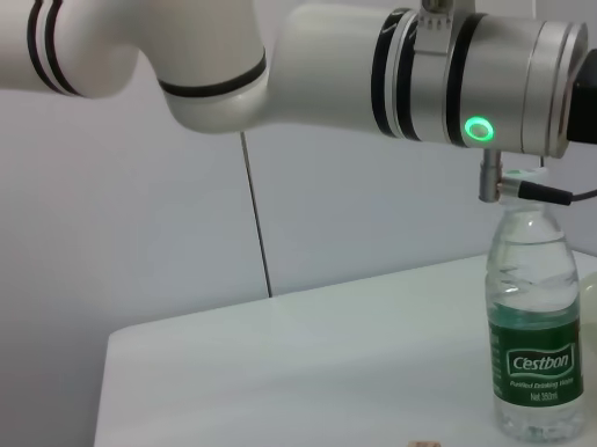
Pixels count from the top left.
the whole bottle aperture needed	6 centimeters
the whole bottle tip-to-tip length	15 centimeters
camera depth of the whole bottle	45 centimeters
